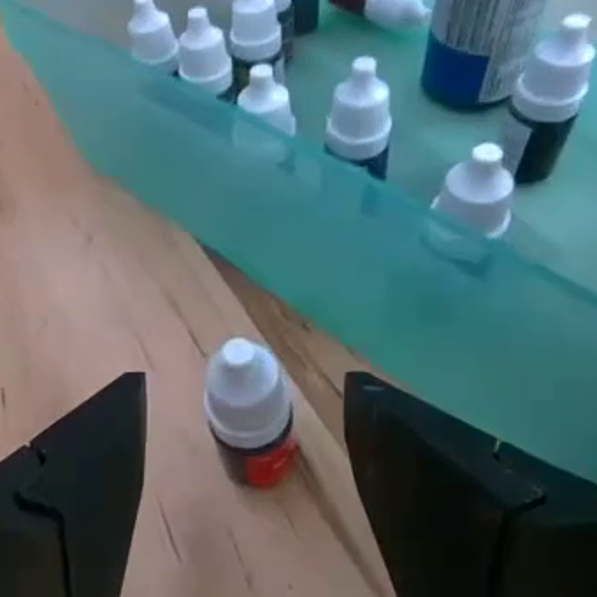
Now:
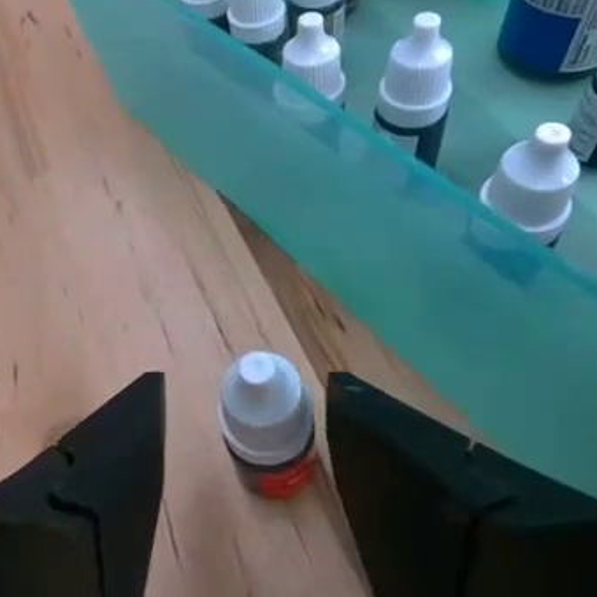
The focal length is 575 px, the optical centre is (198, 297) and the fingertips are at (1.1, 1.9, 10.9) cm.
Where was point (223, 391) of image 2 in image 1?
[207, 381]
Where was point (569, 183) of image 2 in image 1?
[507, 194]
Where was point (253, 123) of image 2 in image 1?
[215, 163]
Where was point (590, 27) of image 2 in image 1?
[499, 62]
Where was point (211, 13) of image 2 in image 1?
[164, 66]
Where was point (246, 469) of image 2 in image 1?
[232, 457]
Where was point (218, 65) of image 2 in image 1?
[178, 113]
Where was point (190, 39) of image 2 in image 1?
[148, 91]
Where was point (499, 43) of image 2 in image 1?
[422, 80]
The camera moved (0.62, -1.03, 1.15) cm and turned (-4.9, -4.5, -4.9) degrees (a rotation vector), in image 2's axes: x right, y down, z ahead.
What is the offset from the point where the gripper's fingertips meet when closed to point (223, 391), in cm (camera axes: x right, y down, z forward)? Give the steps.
Match in image 1: (207, 381)
Lens distortion: small
Corrected for the turn = (207, 381) rotated by (4.9, 4.5, 4.9) degrees = (247, 334)
Disparity in y = 334 - 391 = -57 px
Pixels from centre = 334 - 297 = 37 px
Depth = (focal length * move down - pixels from centre * move ahead) / disparity = (575 * (-1.03) - 37 * 1.15) / (-57) = (-592.25 - 42.55) / (-57) = -634.8 / (-57) = 11.1 cm
Right of the camera = (x - centre x) * depth / focal length = (223 - 198) * 11.1 / 575 = 0.5 cm
Down from the camera = (y - centre y) * depth / focal length = (391 - 297) * 11.1 / 575 = 1.8 cm
From the fingertips = (right, down, depth) - fingertips = (0.5, 1.8, 11.1) - (1.1, 1.9, 10.9) = (-0.6, -0.1, 0.2) cm
Is that point where the fingertips would close? yes
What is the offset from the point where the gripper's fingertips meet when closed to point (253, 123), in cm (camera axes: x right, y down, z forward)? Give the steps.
Match in image 1: (215, 163)
Lens distortion: small
Corrected for the turn = (215, 163) rotated by (4.9, 4.5, 4.9) degrees = (275, 113)
Disparity in x = 275 - 253 = 22 px
Pixels from centre = 275 - 198 = 77 px
Depth = (focal length * move right - pixels from centre * move ahead) / disparity = (575 * 0.62 - 77 * 1.15) / 22 = (356.5 - 88.55) / 22 = 267.95 / 22 = 12.2 cm
Right of the camera = (x - centre x) * depth / focal length = (253 - 198) * 12.2 / 575 = 1.2 cm
Down from the camera = (y - centre y) * depth / focal length = (123 - 297) * 12.2 / 575 = -3.7 cm
From the fingertips = (right, down, depth) - fingertips = (1.2, -3.7, 12.2) - (1.1, 1.9, 10.9) = (0.1, -5.6, 1.3) cm
Is that point where the fingertips would close? no
